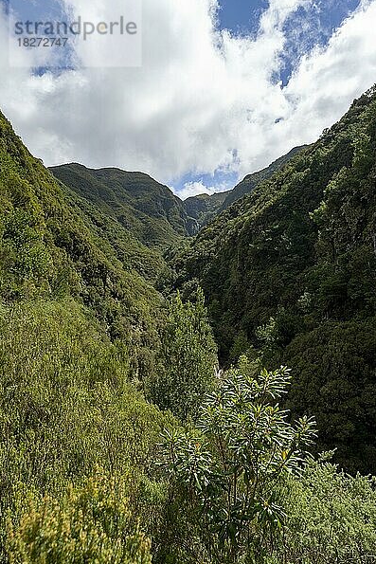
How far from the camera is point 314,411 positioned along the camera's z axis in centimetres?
1745

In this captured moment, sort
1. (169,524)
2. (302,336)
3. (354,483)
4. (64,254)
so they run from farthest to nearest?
(64,254), (302,336), (354,483), (169,524)

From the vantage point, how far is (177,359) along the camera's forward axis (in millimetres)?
20804

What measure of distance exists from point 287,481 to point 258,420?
5.62ft

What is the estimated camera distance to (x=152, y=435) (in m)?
8.26

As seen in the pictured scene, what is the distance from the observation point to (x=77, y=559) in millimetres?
4092

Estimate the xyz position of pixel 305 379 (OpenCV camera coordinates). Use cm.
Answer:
(714, 593, 1965)

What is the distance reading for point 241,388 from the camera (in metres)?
6.39

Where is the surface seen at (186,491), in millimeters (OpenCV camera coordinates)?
(-36, 4046, 6255)

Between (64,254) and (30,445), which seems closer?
(30,445)

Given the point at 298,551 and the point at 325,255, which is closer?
the point at 298,551

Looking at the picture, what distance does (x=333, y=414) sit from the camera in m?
16.6

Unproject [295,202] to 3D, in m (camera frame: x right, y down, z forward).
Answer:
(17.96, -13.21, 53.74)

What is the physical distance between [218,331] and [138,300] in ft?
44.9

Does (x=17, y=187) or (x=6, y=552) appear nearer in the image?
(x=6, y=552)

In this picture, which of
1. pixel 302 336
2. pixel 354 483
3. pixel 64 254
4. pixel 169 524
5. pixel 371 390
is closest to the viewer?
pixel 169 524

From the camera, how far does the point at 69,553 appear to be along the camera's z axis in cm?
406

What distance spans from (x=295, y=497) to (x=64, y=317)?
41.6ft

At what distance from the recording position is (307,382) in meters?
19.4

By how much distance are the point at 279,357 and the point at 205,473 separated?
20938 mm

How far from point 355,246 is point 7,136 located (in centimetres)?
3894

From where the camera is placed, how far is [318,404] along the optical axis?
1762 cm

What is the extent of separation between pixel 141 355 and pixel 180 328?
1696cm
